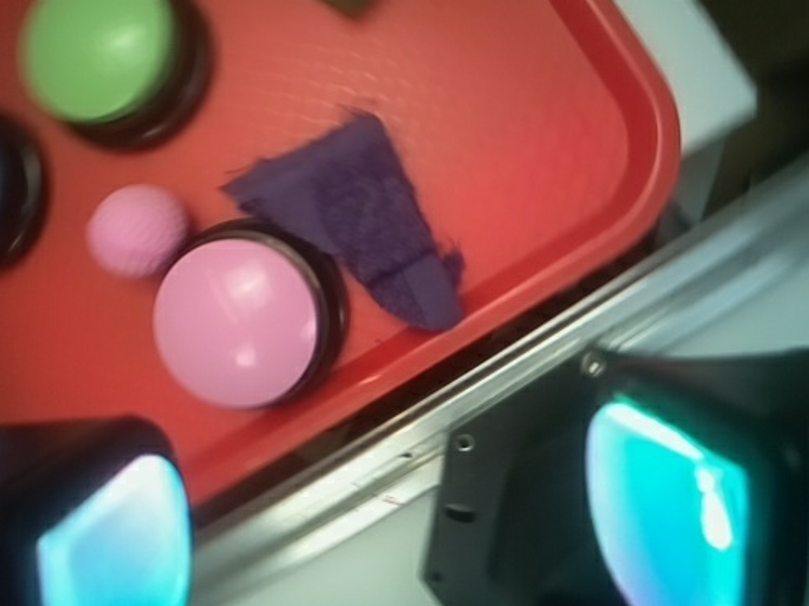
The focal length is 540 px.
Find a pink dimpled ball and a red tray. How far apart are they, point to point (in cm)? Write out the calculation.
Pink dimpled ball: pixel (139, 225), depth ~ 23.5 cm
Red tray: pixel (519, 95), depth ~ 24.2 cm
Difference in the image plane ~ 18.0 cm
Depth difference = 24.2 - 23.5 = 0.7 cm
Distance = sqrt(difference in the image plane**2 + depth difference**2) = sqrt(18.0**2 + 0.7**2) = 18.0 cm
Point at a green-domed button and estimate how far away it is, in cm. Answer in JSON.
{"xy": [98, 38], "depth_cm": 23.1}
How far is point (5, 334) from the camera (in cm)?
27.3
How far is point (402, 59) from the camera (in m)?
0.247
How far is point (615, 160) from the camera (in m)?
0.238
